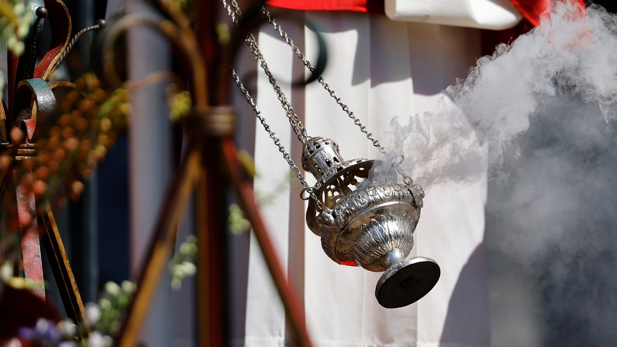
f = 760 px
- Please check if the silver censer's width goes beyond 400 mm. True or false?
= false
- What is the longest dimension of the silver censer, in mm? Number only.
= 265
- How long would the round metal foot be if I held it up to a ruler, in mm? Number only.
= 94
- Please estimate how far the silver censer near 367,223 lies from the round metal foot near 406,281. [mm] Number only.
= 94
